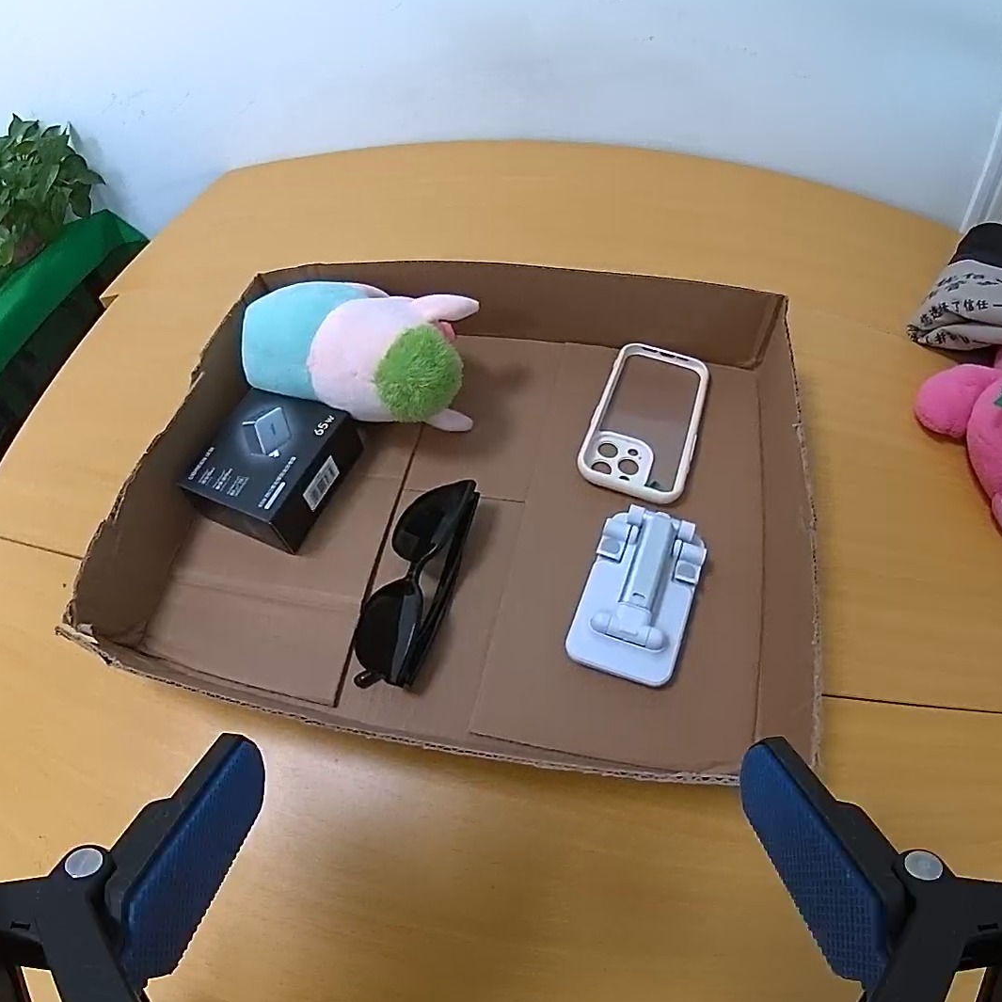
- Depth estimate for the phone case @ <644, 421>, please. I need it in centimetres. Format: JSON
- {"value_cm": 42.6}
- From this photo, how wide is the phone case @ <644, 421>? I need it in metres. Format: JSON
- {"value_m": 0.082}
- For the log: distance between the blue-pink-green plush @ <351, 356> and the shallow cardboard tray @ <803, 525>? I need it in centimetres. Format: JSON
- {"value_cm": 30.5}
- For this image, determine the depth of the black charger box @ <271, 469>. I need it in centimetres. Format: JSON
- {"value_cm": 37.1}
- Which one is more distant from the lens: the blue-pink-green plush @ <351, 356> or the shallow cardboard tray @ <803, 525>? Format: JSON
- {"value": "blue-pink-green plush"}
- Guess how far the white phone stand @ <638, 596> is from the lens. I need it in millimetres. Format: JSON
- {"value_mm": 334}
